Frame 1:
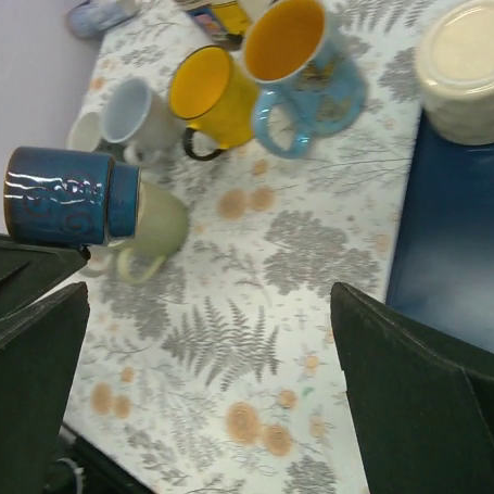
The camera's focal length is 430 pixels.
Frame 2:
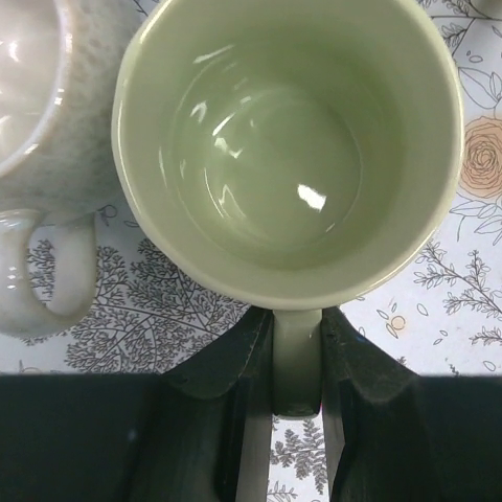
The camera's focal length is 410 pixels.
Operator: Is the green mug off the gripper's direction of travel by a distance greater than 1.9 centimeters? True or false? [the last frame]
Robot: true
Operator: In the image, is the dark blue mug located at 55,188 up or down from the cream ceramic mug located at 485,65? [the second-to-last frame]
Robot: down
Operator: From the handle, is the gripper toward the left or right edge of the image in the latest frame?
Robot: right
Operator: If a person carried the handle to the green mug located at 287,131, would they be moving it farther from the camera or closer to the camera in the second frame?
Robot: farther
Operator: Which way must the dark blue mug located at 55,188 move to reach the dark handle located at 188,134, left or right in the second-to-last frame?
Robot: right
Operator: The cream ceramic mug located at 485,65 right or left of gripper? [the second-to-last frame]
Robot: right
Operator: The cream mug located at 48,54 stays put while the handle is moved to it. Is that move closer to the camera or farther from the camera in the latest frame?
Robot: farther
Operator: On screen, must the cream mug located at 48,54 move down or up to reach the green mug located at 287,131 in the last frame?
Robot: down
